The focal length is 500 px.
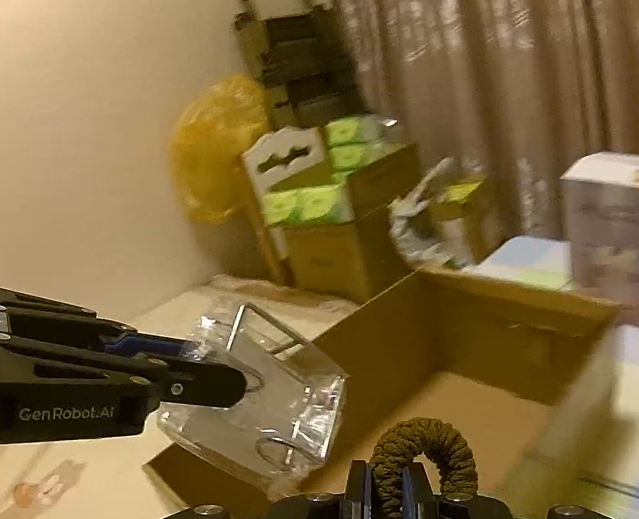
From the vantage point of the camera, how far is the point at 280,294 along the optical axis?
1529 millimetres

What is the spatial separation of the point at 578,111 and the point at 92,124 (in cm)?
154.0

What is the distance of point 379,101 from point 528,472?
195.0 cm

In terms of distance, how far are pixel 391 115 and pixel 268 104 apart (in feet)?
1.84

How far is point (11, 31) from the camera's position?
1252 mm

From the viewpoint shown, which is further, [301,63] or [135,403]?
[301,63]

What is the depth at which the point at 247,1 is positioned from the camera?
5.837 ft

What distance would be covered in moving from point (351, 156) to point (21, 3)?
122.1 centimetres

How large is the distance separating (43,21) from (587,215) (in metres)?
1.61

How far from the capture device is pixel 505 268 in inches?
28.83

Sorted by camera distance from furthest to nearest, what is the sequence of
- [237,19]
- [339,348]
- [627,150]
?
[237,19] > [627,150] > [339,348]

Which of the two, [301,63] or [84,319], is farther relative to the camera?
[301,63]

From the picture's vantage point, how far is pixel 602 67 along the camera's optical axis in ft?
4.17

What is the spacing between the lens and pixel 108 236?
1.59 meters

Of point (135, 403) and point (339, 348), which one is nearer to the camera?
point (135, 403)

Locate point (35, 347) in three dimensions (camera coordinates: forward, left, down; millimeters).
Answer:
(158, 102, 26)

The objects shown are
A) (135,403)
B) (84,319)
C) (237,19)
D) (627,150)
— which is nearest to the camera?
(135,403)

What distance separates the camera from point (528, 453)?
242 millimetres

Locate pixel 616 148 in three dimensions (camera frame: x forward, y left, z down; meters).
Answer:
(1.345, -0.892, -0.384)

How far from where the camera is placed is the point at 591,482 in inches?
13.55

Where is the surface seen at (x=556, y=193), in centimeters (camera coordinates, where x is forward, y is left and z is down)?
(162.2, -81.1, -25.6)

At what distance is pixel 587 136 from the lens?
4.604 feet

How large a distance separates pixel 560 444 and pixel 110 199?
1.59 m
